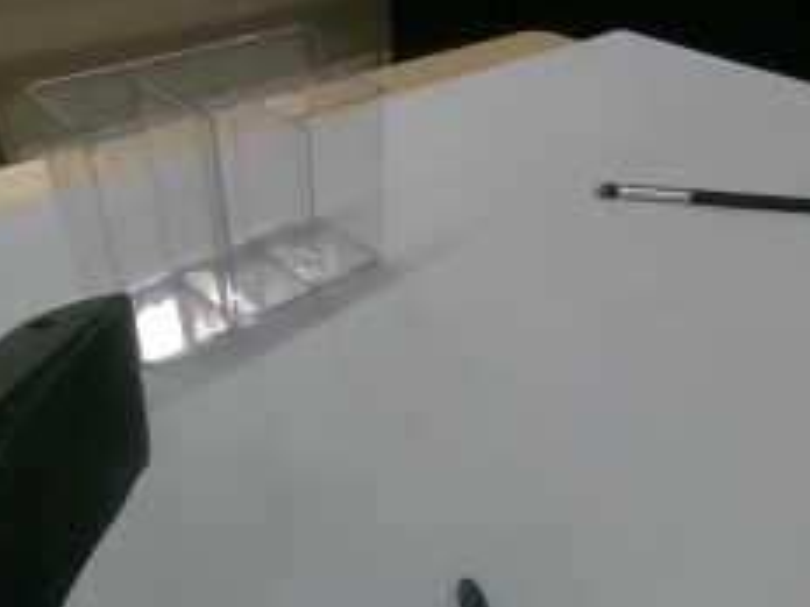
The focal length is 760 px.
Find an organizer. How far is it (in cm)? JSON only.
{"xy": [214, 141], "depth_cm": 27.0}
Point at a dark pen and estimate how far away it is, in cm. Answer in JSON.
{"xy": [473, 601], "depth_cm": 21.3}
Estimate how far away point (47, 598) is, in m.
0.071
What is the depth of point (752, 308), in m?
0.342
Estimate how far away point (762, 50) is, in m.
1.138
